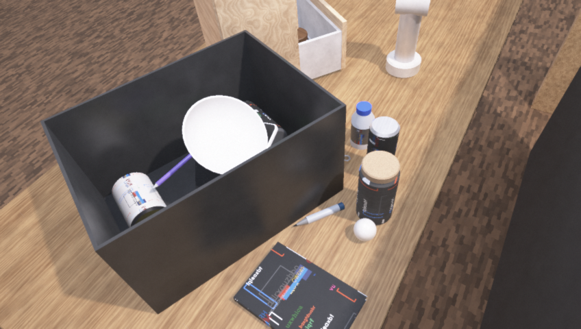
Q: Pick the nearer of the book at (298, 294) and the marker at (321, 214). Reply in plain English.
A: The book is closer to the camera.
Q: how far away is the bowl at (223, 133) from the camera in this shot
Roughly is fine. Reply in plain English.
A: Its depth is about 69 centimeters.
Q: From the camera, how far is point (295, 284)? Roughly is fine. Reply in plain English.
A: 63 centimeters from the camera.
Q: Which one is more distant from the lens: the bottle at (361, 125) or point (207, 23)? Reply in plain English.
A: I think point (207, 23).
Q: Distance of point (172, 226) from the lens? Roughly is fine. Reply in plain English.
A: About 52 centimeters.
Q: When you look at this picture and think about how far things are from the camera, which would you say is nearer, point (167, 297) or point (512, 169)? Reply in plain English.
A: Pretty sure it's point (167, 297).
